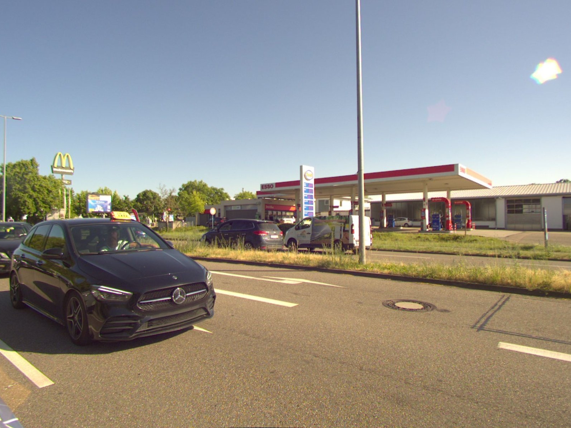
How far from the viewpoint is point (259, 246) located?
48.2ft

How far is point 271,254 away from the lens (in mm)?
11648

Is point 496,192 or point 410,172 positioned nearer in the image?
point 410,172

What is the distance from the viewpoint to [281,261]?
11.0 metres

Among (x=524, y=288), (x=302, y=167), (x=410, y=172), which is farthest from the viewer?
(x=410, y=172)

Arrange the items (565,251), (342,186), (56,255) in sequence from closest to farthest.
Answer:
(56,255) < (565,251) < (342,186)

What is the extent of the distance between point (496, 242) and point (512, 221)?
2761 centimetres

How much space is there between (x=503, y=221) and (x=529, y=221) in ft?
9.36

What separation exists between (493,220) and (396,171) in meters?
24.2

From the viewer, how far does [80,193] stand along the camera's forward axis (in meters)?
75.7

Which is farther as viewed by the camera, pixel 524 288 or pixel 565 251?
pixel 565 251

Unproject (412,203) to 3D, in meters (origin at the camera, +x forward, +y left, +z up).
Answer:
(57.35, -19.85, 1.53)

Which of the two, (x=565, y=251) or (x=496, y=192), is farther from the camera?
(x=496, y=192)

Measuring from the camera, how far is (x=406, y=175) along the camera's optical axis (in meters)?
34.4

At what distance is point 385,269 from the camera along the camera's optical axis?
915 cm

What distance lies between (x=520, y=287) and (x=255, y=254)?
24.2 feet

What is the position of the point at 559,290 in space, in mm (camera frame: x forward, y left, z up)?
(6894, -5047, -1372)

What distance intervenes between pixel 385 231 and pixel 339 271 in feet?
28.0

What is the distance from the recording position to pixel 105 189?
226 feet

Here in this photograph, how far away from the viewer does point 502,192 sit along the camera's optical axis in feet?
174

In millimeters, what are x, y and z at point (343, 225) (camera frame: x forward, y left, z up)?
(17803, -2839, -562)

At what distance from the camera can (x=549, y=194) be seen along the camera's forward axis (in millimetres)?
46772

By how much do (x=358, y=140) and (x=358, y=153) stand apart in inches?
15.5
